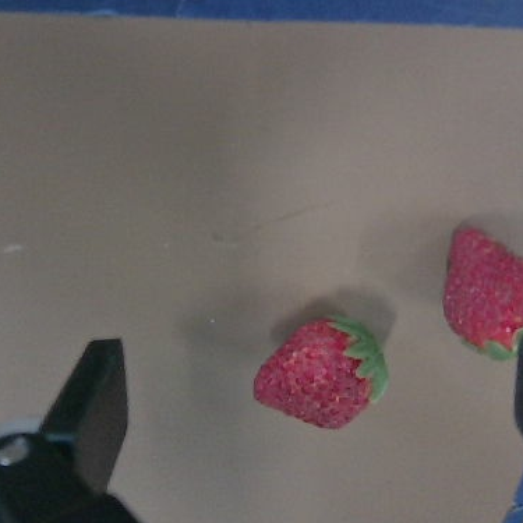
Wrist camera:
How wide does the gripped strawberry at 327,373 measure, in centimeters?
roughly 3.3 centimeters

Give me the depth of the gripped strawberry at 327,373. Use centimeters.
Around 18.6 centimeters.

